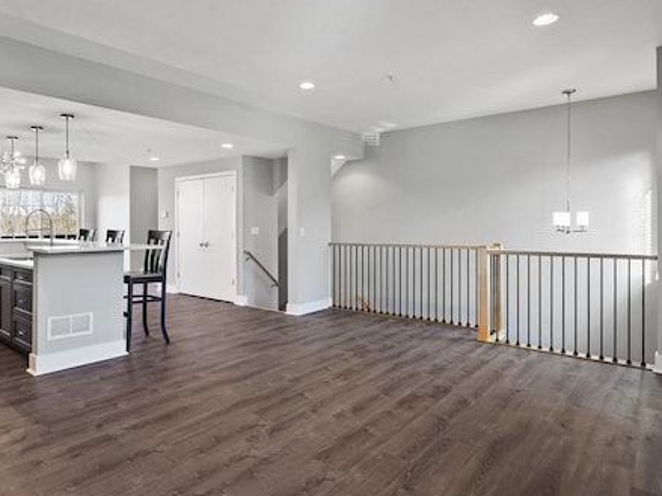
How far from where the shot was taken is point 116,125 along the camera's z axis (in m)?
4.72

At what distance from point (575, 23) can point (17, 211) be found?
10011mm

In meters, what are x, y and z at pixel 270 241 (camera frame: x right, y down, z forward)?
(-1.11, -0.11, 7.76)

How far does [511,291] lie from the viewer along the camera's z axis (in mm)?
7051

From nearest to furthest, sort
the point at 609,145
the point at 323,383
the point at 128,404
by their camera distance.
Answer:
the point at 128,404, the point at 323,383, the point at 609,145

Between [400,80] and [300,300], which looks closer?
[400,80]

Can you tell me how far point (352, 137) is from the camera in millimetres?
7574

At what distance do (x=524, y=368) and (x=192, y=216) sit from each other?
5.93 metres

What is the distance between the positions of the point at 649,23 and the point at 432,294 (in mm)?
4808

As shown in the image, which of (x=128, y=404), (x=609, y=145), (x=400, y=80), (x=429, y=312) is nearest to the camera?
(x=128, y=404)

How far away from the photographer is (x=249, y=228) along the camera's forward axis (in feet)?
24.2

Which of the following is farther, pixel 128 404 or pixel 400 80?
pixel 400 80

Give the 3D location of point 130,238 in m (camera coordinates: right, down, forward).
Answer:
(-4.35, -0.20, 9.01)

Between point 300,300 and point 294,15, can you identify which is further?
point 300,300

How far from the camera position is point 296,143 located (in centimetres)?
628

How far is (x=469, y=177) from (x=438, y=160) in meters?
0.58

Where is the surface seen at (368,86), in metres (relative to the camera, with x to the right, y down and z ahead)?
(0.40, -1.81, 4.92)

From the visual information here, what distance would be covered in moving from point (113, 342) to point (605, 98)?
654 centimetres

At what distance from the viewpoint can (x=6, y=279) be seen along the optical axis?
4.23 meters

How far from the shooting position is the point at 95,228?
9739 millimetres

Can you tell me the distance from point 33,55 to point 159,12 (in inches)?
53.2

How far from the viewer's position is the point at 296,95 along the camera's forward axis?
5.17 meters

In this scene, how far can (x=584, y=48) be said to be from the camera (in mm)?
4118
